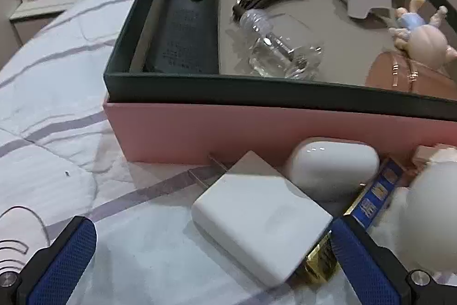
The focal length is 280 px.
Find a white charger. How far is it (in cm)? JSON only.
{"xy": [259, 220], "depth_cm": 11.0}
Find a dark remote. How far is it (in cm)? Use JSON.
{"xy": [186, 27], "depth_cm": 18.0}
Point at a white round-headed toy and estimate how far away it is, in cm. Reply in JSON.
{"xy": [448, 209], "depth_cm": 7.4}
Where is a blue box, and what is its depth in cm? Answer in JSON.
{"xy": [377, 195], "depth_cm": 12.0}
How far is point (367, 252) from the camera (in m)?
0.077
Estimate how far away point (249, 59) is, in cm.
18.6
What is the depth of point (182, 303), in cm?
10.4
